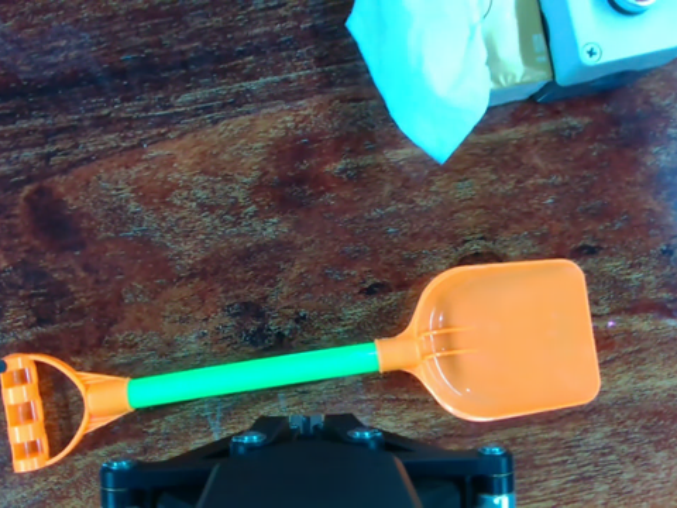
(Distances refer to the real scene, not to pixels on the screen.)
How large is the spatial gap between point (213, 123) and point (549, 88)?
0.23 m

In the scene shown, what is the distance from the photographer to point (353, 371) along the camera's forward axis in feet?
1.37

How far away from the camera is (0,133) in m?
0.44

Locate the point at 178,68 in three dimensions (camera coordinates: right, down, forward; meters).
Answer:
(-0.113, -0.131, 0.449)

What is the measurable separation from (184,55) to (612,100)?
30.4cm

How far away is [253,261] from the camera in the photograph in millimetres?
446

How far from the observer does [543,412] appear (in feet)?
1.48

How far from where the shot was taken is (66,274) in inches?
17.26

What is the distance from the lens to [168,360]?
1.442 ft

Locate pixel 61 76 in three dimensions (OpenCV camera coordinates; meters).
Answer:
(-0.195, -0.124, 0.443)

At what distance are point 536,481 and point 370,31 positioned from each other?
0.33 meters

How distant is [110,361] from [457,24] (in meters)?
0.32

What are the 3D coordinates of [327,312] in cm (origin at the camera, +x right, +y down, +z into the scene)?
(-0.7, 4.1, 44.7)

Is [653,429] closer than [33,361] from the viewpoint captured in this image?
No

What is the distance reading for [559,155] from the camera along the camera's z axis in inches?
18.04

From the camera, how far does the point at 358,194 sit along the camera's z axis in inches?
17.74

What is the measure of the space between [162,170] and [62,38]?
116mm

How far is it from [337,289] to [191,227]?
0.368 ft

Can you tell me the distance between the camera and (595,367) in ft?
1.37
